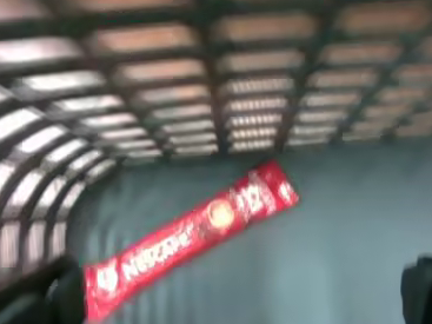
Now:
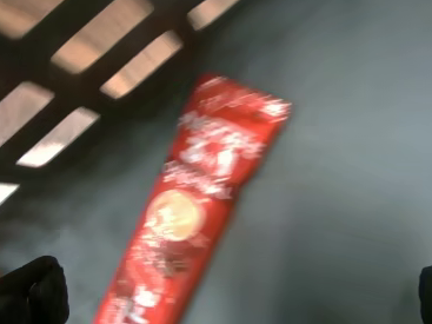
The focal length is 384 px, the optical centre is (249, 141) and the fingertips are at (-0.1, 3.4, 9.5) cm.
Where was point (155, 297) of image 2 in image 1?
[188, 242]
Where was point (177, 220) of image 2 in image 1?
[219, 217]
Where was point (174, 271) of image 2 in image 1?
[203, 236]
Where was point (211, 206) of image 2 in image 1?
[239, 220]
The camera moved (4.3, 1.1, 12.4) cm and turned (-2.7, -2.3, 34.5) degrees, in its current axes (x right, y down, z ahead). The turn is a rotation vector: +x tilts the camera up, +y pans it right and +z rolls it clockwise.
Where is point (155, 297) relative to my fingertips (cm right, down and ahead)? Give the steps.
In image 1: (188, 242)
Lens distortion: small
With the camera's turn undone = (188, 242) rotated by (2.7, 2.3, -34.5) degrees = (265, 236)
Parallax in x = 265 − 155 = 110 px
Pixels from centre = 265 − 249 = 16 px
Depth = (focal length × move right − pixels from centre × move ahead) ÷ parallax = (384 × 4.3 − 16 × 12.4) ÷ 110 = (1651.2 − 198.4) ÷ 110 = 1452.8 ÷ 110 = 13.2 cm
Right of the camera = (x − centre x) × depth ÷ focal length = (155 − 249) × 13.2 ÷ 384 = -3.2 cm
Down from the camera = (y − centre y) × depth ÷ focal length = (297 − 141) × 13.2 ÷ 384 = 5.4 cm
From the fingertips = (right, down, depth) − fingertips = (-3.2, 5.4, 13.2) − (-0.1, 3.4, 9.5) = (-3.1, 2.0, 3.7) cm
If I closed now, would that point be between the fingertips? no
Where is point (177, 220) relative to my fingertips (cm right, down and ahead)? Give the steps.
In image 1: (219, 217)
Lens distortion: small
With the camera's turn undone = (219, 217) rotated by (2.7, 2.3, -34.5) degrees = (276, 199)
Parallax in x = 276 − 177 = 99 px
Pixels from centre = 276 − 249 = 27 px
Depth = (focal length × move right − pixels from centre × move ahead) ÷ parallax = (384 × 4.3 − 27 × 12.4) ÷ 99 = (1651.2 − 334.8) ÷ 99 = 1316.4 ÷ 99 = 13.3 cm
Right of the camera = (x − centre x) × depth ÷ focal length = (177 − 249) × 13.3 ÷ 384 = -2.5 cm
Down from the camera = (y − centre y) × depth ÷ focal length = (220 − 141) × 13.3 ÷ 384 = 2.7 cm
From the fingertips = (right, down, depth) − fingertips = (-2.5, 2.7, 13.3) − (-0.1, 3.4, 9.5) = (-2.4, -0.7, 3.8) cm
If I closed now, would that point be between the fingertips? no
